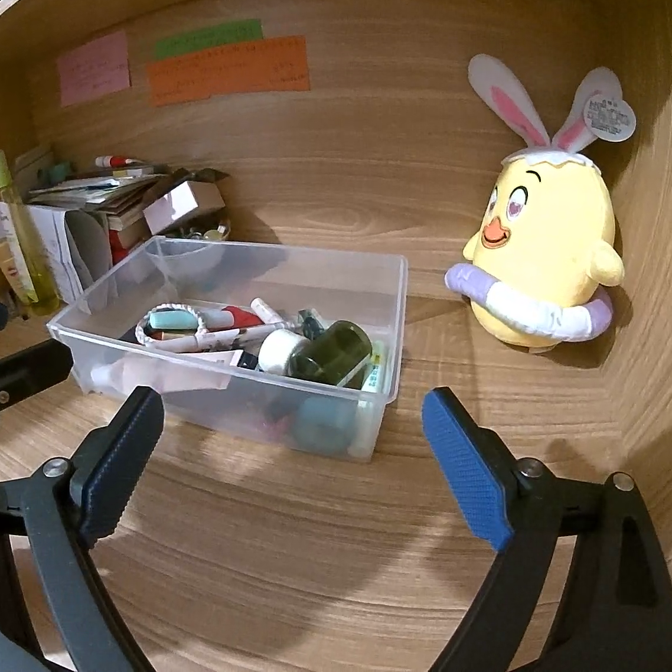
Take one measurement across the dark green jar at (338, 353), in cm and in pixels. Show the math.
Real span ≈ 5.1 cm
Opposite edges: (303, 346), (369, 359)
Span in the image = sqrt((369 - 303)^2 + (359 - 346)^2) = 67 px
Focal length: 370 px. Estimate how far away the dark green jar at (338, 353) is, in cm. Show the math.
Depth = focal length * real span / span in the image = 370 * 5.1 / 67 = 28.2 cm
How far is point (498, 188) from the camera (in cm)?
27.6
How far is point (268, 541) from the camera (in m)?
0.179
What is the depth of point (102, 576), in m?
0.151
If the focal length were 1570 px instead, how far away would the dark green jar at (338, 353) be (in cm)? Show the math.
Depth = focal length * real span / span in the image = 1570 * 5.1 / 67 = 119.5 cm
